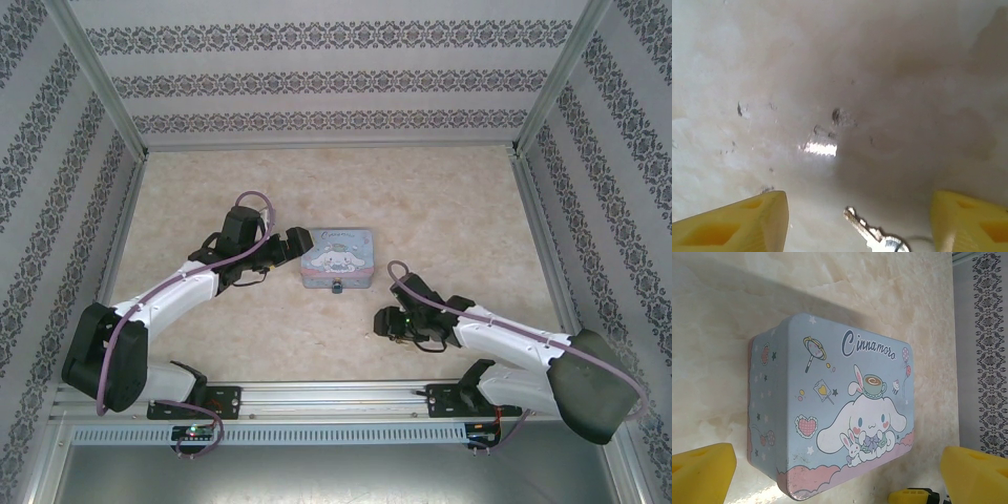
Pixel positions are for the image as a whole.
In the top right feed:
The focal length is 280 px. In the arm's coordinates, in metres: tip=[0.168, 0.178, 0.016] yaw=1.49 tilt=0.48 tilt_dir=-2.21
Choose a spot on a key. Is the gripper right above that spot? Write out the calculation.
Key: pixel (871, 236)
Where the gripper would land: (868, 192)
Offset right in the picture ≈ 0.001 m
Offset up in the picture ≈ -0.018 m
Picture right, in the arm's axes = (cos(yaw), sin(yaw)) = (cos(1.49), sin(1.49)) = (0.081, 0.997)
Picture up, in the arm's axes = (-sin(yaw), cos(yaw)) = (-0.997, 0.081)
Move = offset right × picture right + offset up × picture up = 0.001 × (0.081, 0.997) + (-0.018) × (-0.997, 0.081) = (0.018, 0.000) m
Target = tip + move = (0.168, 0.178) + (0.018, 0.000) = (0.186, 0.178) m
Length of the move = √(0.018² + 0.000²) = 0.018 m
Lined up (within 0.02 m)? 0.018 < 0.02, so yes
